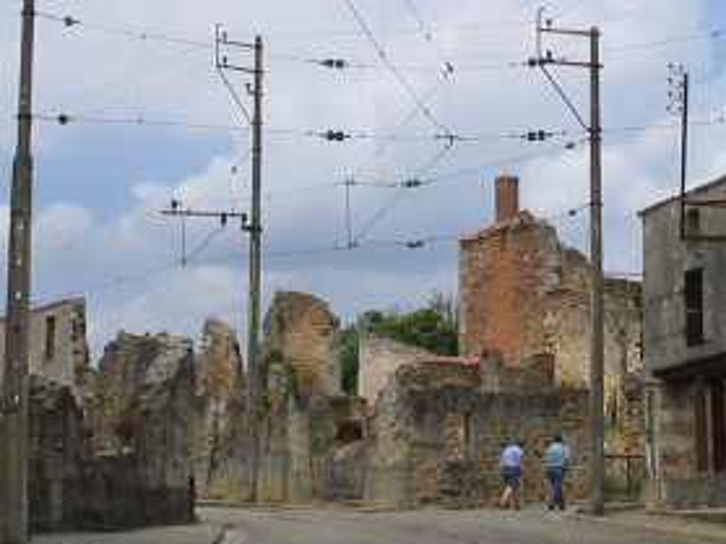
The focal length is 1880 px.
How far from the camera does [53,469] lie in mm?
30810

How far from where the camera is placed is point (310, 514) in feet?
134

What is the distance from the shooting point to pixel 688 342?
41159mm

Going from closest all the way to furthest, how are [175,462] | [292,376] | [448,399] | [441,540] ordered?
[441,540] → [175,462] → [448,399] → [292,376]

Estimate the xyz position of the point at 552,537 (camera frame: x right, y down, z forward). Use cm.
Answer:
(283, 394, 2807)

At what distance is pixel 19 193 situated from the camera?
26272mm

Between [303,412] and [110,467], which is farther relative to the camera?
[303,412]

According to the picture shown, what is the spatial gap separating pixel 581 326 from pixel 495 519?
27995 mm

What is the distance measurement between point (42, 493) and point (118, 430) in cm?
1627

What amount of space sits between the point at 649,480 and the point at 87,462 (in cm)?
1251

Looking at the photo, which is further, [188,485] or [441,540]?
[188,485]

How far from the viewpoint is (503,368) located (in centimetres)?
5677

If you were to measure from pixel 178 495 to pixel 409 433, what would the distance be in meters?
13.9

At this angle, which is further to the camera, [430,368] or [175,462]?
[430,368]

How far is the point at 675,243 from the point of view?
136ft

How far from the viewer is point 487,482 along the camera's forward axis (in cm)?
4905

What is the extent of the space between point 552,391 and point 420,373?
3872 millimetres

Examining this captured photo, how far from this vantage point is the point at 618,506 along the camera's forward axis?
4142 cm

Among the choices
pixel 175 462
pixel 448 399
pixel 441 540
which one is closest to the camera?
pixel 441 540

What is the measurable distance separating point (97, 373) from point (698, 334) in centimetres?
2125

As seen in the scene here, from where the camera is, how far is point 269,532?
32.4 m

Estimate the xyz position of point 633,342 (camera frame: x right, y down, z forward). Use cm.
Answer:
(936, 243, 6471)

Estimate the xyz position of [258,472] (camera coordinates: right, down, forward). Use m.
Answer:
(-2.92, 5.65, 53.75)
